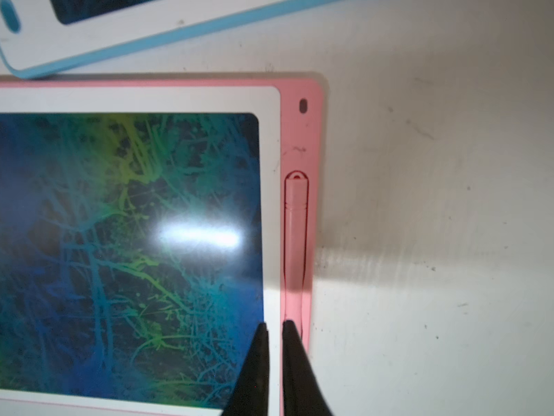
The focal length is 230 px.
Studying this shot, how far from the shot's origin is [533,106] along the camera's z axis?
91 millimetres

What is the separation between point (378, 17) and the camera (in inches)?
3.25

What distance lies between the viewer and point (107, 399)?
0.148 metres

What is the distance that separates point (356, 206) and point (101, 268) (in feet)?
0.421

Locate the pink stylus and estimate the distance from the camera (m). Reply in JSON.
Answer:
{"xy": [296, 245], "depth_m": 0.110}

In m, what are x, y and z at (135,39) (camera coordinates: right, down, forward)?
(-0.052, -0.058, 0.083)

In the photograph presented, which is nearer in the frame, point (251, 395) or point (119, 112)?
point (251, 395)

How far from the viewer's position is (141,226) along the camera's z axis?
10.8cm

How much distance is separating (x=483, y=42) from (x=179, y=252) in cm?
14.5

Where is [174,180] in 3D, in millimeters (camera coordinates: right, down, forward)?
(-45, -11, 101)

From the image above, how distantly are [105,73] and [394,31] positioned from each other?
0.110 metres

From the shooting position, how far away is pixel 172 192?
0.102m

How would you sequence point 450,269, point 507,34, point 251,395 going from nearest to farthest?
point 251,395, point 507,34, point 450,269

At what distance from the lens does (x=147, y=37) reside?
83 mm

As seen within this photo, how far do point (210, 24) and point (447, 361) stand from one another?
0.187 m

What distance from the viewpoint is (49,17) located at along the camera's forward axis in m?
0.082

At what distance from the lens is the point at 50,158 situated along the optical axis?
98 mm

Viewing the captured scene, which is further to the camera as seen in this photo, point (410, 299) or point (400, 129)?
point (410, 299)
